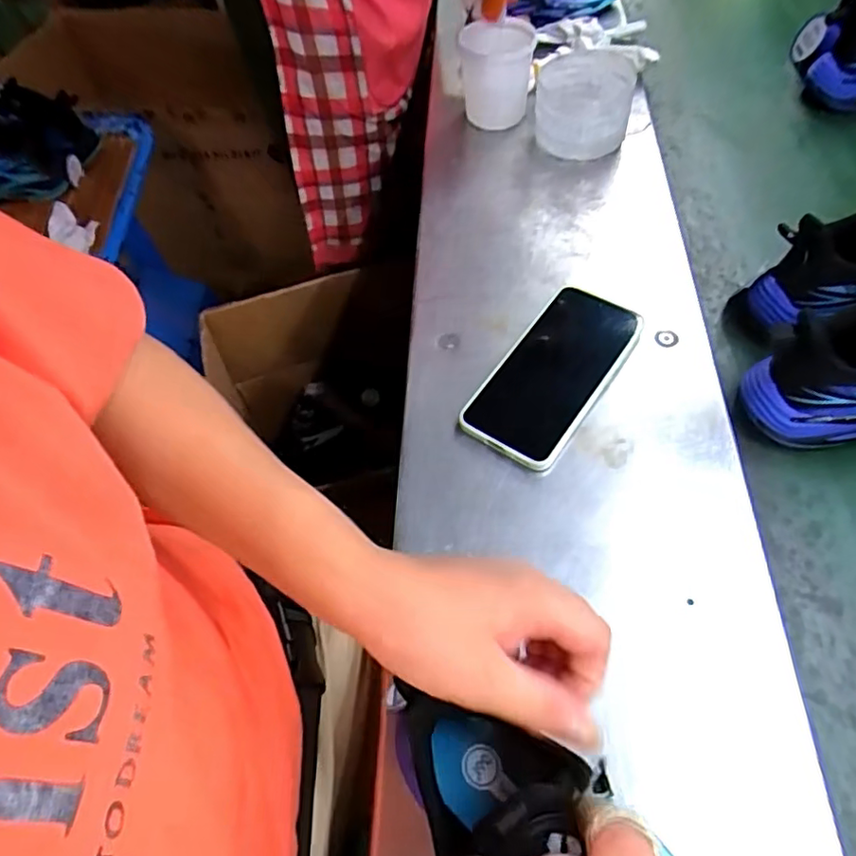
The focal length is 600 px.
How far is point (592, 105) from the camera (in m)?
0.57
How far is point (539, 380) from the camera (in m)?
0.46
